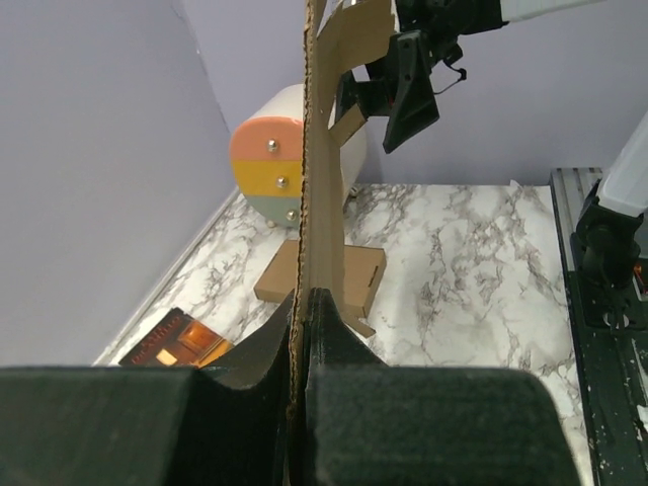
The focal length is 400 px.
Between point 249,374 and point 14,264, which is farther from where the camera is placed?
point 14,264

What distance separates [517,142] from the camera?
2.676 feet

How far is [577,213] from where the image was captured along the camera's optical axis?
2.380ft

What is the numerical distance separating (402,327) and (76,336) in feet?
1.75

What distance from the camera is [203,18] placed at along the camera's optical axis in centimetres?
83.4

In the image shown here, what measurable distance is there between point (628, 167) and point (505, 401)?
0.57m

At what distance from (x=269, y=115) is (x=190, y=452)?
698 millimetres

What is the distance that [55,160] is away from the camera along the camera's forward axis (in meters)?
0.60

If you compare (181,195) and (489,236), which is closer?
(489,236)

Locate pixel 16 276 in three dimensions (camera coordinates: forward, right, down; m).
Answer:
(0.562, -0.445, 0.041)

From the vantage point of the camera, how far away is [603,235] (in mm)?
521

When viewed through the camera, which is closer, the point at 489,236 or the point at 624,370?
the point at 624,370

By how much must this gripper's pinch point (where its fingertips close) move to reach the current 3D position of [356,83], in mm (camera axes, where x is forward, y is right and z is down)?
(362, 45, -232)

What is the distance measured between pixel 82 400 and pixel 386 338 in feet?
1.95

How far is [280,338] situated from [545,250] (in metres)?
0.69

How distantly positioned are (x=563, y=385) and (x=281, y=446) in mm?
551

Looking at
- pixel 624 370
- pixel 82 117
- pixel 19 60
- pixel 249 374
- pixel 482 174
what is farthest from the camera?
pixel 482 174

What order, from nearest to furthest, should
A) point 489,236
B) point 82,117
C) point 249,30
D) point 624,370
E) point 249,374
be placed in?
point 249,374 < point 624,370 < point 82,117 < point 489,236 < point 249,30

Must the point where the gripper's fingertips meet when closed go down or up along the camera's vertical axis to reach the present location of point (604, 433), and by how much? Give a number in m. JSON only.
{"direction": "down", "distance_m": 0.194}

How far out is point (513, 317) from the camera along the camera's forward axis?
0.59 metres

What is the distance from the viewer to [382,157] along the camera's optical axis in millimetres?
932

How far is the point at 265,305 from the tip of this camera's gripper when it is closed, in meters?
0.57

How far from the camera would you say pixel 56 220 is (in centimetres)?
60.9

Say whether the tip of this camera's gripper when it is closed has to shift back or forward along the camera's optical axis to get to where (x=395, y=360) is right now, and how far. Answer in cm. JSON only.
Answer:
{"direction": "forward", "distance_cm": 42.0}

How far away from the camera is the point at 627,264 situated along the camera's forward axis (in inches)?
21.58

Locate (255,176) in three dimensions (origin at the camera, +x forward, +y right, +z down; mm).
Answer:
(766, -139, -138)

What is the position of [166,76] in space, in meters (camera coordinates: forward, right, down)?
(0.801, -0.328, -0.349)
